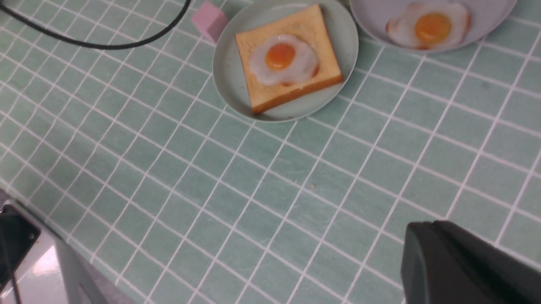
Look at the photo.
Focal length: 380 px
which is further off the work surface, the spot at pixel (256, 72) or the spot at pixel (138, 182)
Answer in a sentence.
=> Of the spot at pixel (256, 72) and the spot at pixel (138, 182), the spot at pixel (256, 72) is higher.
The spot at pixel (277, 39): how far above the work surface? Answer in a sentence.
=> Measured up from the work surface, the spot at pixel (277, 39) is at 29 millimeters.
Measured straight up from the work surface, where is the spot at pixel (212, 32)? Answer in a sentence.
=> Measured up from the work surface, the spot at pixel (212, 32) is at 27 millimeters.
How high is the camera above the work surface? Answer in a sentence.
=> The lens's height over the work surface is 412 millimeters.
